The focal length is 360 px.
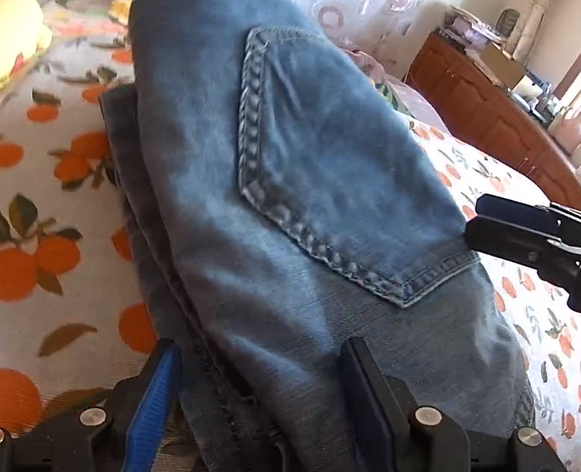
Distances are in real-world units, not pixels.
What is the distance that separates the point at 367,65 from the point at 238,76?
1308 millimetres

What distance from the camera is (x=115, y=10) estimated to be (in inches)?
30.81

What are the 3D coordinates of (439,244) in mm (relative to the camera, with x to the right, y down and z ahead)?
(64, 3, 145)

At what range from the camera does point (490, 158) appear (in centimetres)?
41.7

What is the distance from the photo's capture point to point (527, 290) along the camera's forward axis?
10.31 inches

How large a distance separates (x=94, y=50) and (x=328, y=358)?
27.2cm

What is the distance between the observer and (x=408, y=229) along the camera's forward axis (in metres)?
0.144

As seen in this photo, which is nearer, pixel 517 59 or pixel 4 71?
pixel 4 71

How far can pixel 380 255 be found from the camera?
5.26 inches

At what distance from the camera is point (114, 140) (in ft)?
0.511

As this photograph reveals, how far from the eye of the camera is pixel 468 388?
108 millimetres

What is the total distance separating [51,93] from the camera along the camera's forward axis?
0.584ft

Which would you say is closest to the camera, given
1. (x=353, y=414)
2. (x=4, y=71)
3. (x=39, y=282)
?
(x=353, y=414)

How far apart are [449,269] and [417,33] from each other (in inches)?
88.20

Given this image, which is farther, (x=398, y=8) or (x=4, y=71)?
(x=398, y=8)

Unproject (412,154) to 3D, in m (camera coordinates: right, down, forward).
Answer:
(0.056, -0.037, 0.156)

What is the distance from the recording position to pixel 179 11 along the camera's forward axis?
142 millimetres

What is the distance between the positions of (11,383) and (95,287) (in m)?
0.051

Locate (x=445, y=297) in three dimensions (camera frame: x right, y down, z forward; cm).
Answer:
(6.1, 2.3, 13.0)

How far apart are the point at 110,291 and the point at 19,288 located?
0.038m

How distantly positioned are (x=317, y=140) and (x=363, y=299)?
0.067 metres

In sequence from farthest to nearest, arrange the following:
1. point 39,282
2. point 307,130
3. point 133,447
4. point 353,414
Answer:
1. point 307,130
2. point 39,282
3. point 353,414
4. point 133,447

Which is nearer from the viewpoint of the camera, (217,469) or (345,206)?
(217,469)
